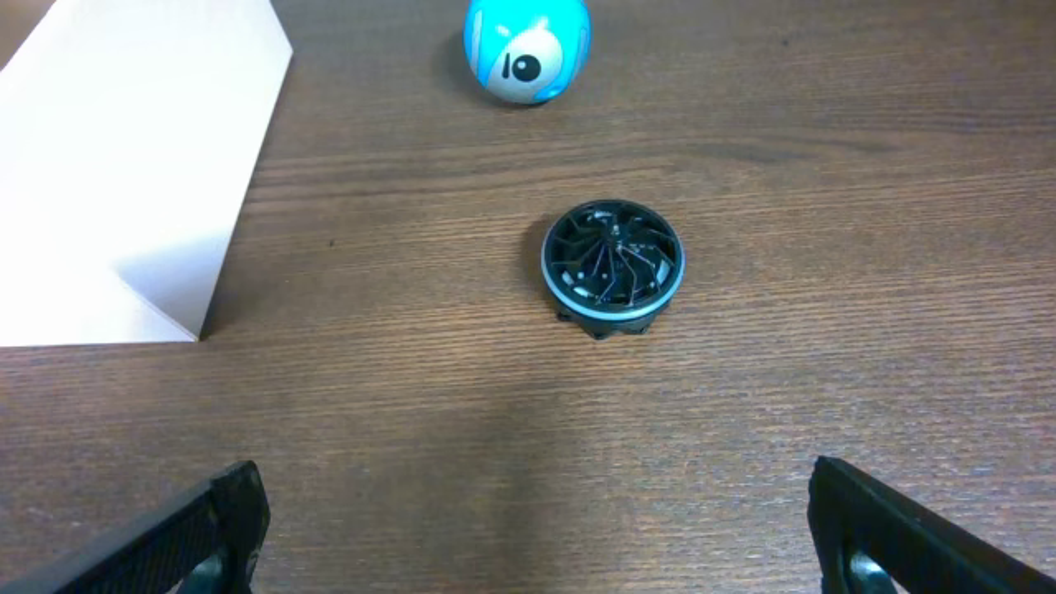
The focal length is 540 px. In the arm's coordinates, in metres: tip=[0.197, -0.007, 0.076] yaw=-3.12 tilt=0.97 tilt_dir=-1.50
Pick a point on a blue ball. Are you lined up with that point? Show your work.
Blue ball: at (525, 35)
Going straight down, the gripper lands at: (540, 547)
Error right in the image ≈ -0.004 m
Error up in the image ≈ 0.197 m
Image right, in the arm's axes = (cos(yaw), sin(yaw)) = (cos(-3.12), sin(-3.12)) = (-1.000, -0.022)
Image up, in the arm's axes = (-sin(yaw), cos(yaw)) = (0.022, -1.000)
Move = error right × image right + error up × image up = -0.004 × (-1.000, -0.022) + 0.197 × (0.022, -1.000) = (0.008, -0.197) m
Goal = tip + move = (0.197, -0.007) + (0.008, -0.197) = (0.205, -0.204) m
Length of the move = √(0.008² + (-0.197)²) = 0.197 m
Lined up (within 0.02 m)? 0.197 ≥ 0.02, so no
